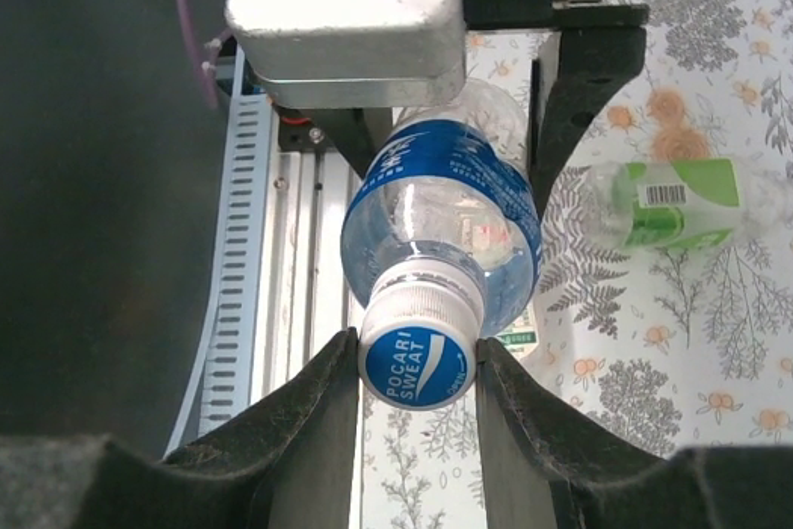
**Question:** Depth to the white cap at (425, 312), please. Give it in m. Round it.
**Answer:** Roughly 0.14 m.

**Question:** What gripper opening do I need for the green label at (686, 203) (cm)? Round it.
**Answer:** Roughly 7 cm.

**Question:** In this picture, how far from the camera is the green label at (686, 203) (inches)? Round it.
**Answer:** Roughly 16 in.

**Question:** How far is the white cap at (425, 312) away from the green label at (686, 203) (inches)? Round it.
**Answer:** Roughly 13 in.

